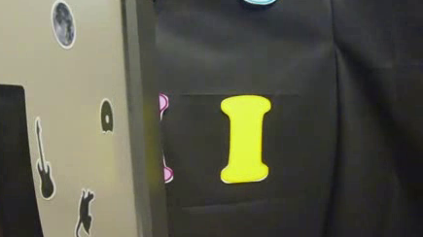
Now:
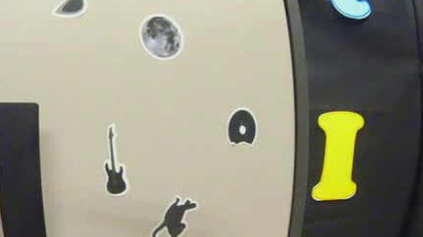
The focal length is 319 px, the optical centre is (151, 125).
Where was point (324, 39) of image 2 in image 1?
[228, 26]
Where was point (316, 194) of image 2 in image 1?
[225, 177]
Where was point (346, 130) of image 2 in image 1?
[252, 114]
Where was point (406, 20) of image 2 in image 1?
[321, 3]
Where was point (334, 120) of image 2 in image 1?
[238, 105]
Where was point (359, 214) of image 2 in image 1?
[272, 196]
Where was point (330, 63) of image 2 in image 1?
[235, 49]
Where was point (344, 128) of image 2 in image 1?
[250, 112]
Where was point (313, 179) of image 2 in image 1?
[214, 162]
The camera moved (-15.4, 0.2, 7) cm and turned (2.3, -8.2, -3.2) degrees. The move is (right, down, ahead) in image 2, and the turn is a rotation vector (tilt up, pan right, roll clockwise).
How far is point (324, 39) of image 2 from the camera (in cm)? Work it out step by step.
Match in image 1: (228, 26)
Lens distortion: too large to triangulate
Depth ≈ 91.5 cm
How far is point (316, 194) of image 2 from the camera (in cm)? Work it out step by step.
Match in image 1: (225, 177)
Lens distortion: too large to triangulate
Depth ≈ 90.9 cm
